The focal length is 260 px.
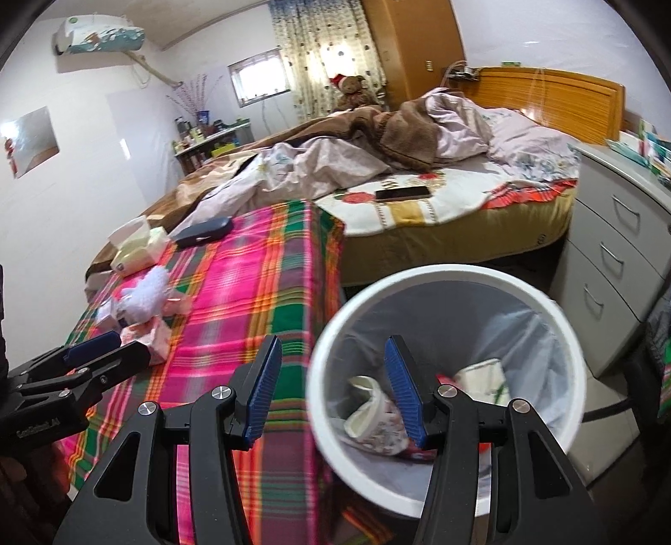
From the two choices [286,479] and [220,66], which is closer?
[286,479]

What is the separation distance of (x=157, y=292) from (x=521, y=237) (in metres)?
0.836

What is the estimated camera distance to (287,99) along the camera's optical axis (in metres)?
2.225

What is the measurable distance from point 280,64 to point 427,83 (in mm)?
1529

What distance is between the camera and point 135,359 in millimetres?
116

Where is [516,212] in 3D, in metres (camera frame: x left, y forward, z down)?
(-0.488, 0.569, -0.164)

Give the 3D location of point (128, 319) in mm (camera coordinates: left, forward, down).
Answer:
(293, 281, 65)

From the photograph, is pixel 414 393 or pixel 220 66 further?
pixel 220 66

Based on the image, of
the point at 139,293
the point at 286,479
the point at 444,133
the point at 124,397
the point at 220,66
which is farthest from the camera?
the point at 220,66

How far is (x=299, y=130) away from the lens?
137.8cm

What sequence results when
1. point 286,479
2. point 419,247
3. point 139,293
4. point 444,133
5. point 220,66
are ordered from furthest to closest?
1. point 220,66
2. point 444,133
3. point 419,247
4. point 139,293
5. point 286,479

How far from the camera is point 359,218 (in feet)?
2.080

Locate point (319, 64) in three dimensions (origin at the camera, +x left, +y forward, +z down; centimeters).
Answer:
(14.2, 195.0, -203.7)

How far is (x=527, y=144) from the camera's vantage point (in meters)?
0.638

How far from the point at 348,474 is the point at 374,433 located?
0.068 meters

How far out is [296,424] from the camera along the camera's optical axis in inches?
6.96

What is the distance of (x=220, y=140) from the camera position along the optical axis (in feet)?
7.239

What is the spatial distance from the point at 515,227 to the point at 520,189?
4.85 inches

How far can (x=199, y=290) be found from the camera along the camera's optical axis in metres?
0.353

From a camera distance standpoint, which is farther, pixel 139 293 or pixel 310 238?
pixel 310 238

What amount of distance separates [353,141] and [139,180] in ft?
6.040

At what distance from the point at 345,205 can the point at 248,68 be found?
2509 millimetres

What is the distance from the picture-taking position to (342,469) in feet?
0.446
